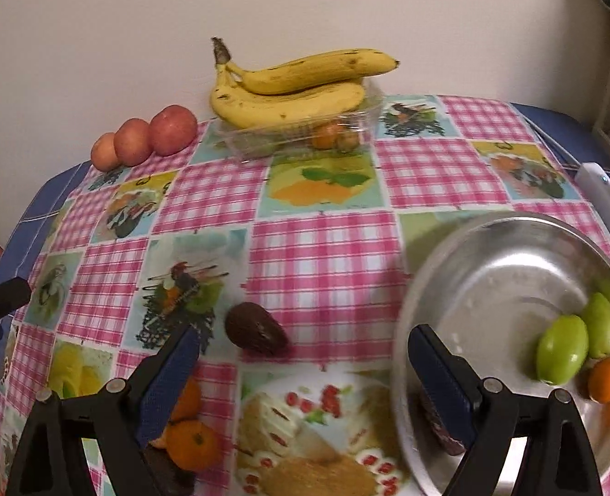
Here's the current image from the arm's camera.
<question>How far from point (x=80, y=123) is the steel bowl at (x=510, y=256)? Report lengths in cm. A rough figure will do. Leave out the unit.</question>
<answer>73</answer>
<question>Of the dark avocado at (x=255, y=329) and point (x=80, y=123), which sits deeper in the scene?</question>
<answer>point (x=80, y=123)</answer>
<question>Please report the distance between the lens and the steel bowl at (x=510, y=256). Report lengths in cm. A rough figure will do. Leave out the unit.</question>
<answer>19</answer>
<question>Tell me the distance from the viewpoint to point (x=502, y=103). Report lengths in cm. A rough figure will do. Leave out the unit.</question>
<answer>33</answer>
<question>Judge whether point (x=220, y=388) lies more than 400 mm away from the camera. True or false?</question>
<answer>False</answer>
